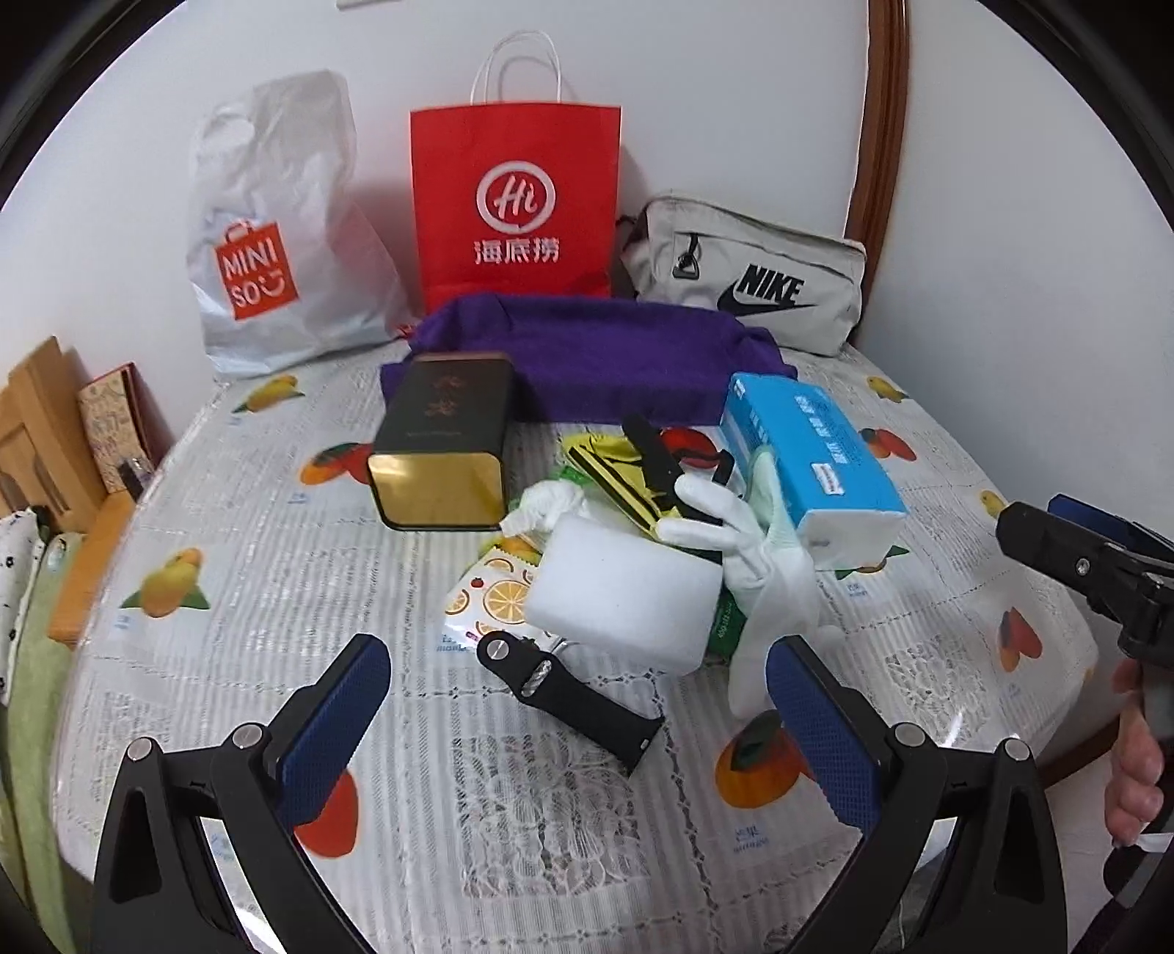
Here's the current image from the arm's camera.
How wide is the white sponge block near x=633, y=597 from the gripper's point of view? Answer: 0.052 m.
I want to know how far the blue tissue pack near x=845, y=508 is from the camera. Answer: 0.229 m.
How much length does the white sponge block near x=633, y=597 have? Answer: 0.079 m.
